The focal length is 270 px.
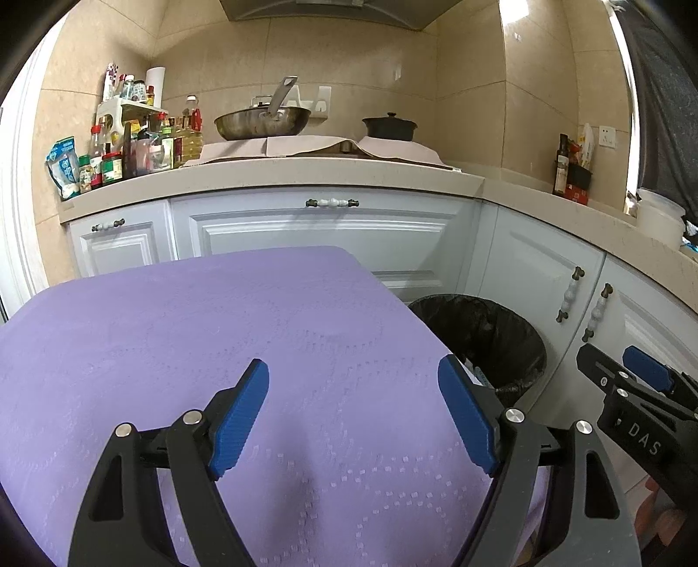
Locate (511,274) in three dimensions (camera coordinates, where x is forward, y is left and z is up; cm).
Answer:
(58.9, -40.0, 4.7)

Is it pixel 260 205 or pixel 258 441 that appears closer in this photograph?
pixel 258 441

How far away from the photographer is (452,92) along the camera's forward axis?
835 mm

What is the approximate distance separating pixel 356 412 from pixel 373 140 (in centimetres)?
77.6

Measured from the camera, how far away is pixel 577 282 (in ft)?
1.237

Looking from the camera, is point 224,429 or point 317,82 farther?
point 317,82

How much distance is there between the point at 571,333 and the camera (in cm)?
40.3

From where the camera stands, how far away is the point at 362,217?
628 mm

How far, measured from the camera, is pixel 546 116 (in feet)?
2.002

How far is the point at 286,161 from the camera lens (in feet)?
1.665

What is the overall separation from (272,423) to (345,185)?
0.526m

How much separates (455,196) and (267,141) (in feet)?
1.749

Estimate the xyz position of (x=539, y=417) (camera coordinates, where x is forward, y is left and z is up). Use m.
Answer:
(0.467, -0.441, -0.294)

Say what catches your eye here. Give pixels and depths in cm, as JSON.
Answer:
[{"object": "purple cloth", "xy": [218, 340], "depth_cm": 24.8}]

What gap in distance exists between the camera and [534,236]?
49.8cm

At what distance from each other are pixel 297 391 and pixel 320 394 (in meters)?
0.019

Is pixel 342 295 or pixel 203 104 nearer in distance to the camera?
pixel 342 295

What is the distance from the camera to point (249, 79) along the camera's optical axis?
30.97 inches
